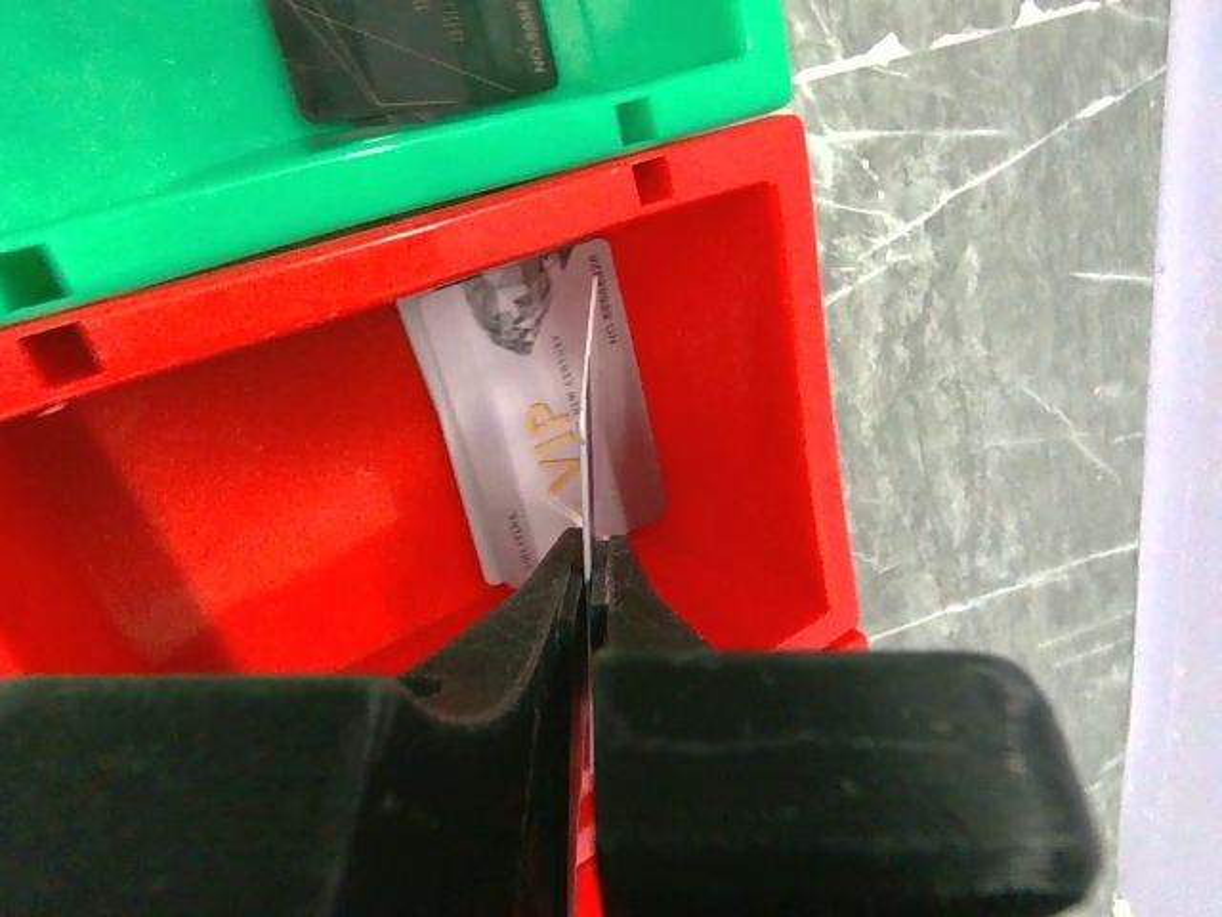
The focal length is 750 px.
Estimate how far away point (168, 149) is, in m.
0.155
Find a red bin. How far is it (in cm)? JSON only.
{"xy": [230, 497], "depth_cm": 17.6}
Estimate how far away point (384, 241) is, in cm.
10.6
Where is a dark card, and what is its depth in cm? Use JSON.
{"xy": [411, 48], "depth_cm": 16.9}
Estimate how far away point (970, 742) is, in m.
0.031
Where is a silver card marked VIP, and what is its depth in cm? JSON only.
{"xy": [501, 411], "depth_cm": 19.8}
